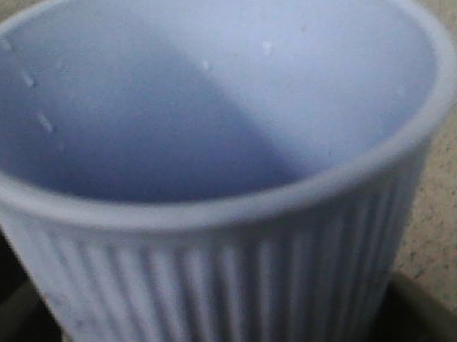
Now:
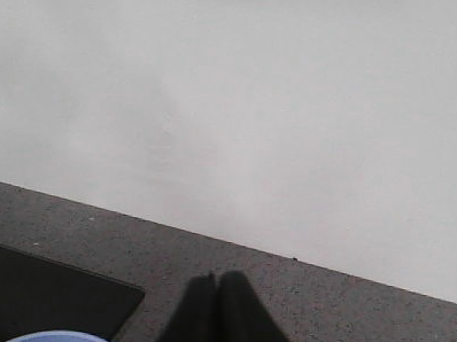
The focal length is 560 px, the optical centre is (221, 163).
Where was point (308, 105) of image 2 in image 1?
out of view
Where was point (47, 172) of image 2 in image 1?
out of view
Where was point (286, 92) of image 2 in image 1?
out of view
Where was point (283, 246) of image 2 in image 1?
out of view
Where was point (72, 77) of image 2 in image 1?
out of view
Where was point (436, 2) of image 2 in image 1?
out of view
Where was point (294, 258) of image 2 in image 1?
out of view
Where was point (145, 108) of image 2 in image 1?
out of view
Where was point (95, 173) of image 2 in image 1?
out of view
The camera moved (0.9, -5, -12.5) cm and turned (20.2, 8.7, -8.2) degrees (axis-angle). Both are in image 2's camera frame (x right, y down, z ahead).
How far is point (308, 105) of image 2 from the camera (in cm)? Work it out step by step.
Same point in image 1: out of view, so can't triangulate
Estimated depth ≈ 47.4 cm
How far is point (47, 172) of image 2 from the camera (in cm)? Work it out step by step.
Same point in image 1: out of view, so can't triangulate
Estimated depth ≈ 59.4 cm
